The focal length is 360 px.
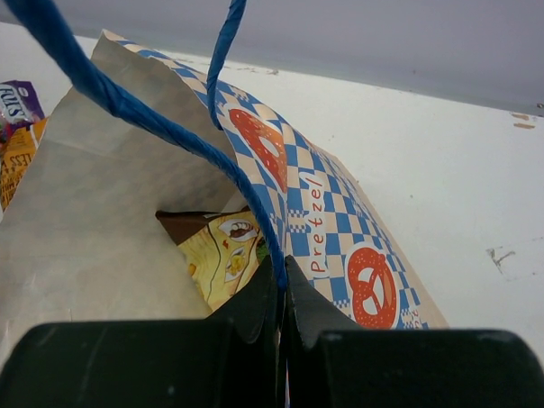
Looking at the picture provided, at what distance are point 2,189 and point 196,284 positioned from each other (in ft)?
0.936

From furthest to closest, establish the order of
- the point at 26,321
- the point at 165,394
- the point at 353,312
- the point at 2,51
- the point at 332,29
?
the point at 2,51, the point at 332,29, the point at 26,321, the point at 353,312, the point at 165,394

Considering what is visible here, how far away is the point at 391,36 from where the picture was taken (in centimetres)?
53.6

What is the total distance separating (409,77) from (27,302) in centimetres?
59.2

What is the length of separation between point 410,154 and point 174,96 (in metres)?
0.410

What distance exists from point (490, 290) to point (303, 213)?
353mm

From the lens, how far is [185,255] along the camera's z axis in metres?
0.357

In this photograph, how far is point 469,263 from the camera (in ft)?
1.424

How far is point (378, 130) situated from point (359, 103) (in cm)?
5.8

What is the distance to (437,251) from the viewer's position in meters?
0.442

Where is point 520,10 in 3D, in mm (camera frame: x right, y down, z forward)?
(329, -257, 460)

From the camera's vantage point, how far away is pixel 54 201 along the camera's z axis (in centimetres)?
25.4

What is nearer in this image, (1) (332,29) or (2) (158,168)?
(2) (158,168)

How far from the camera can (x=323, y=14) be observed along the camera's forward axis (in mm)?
534

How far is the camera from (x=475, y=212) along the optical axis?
467 millimetres

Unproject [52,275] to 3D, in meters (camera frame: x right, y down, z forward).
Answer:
(-0.172, 0.056, 0.280)

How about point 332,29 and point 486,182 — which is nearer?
point 486,182

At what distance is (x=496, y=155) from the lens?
51.0 centimetres

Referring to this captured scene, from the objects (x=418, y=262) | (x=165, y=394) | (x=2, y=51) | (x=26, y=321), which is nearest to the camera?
(x=165, y=394)

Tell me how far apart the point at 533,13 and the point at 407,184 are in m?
0.275

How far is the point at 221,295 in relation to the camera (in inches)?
12.78

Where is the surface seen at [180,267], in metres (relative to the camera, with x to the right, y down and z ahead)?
(-0.091, 0.063, 0.356)
